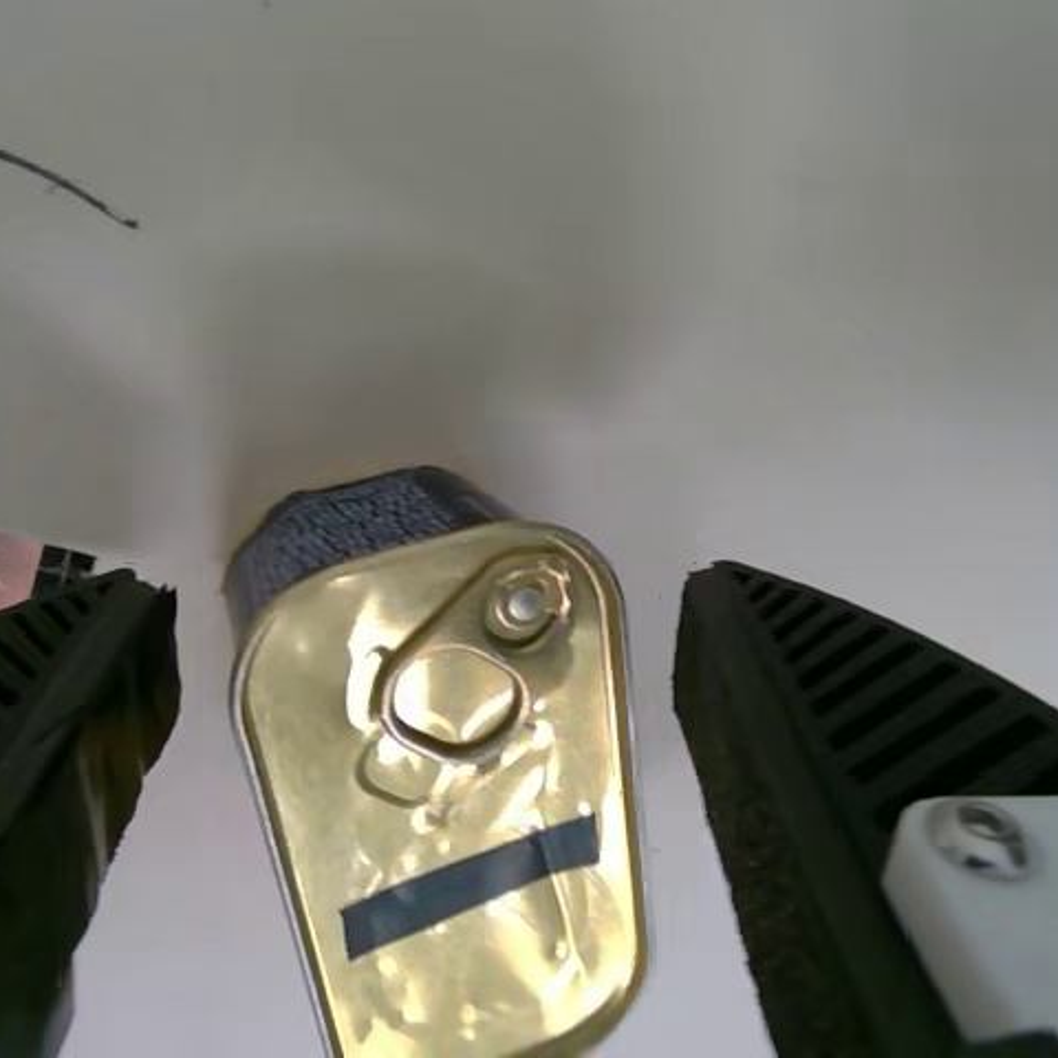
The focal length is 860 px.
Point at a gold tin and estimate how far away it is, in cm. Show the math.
Position in the image: (428, 693)
Edge pixels: (264, 806), (631, 781)
Span in pixels = √((631 - 264)² + (806 - 781)²) = 368 px
Actual span ≈ 5.1 cm
Distance from the camera = focal length · actual span / span in pixels = 860 · 5.1 / 368 = 11.9 cm
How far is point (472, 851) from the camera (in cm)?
11.9
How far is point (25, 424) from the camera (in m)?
0.13
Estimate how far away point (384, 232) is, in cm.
14.0
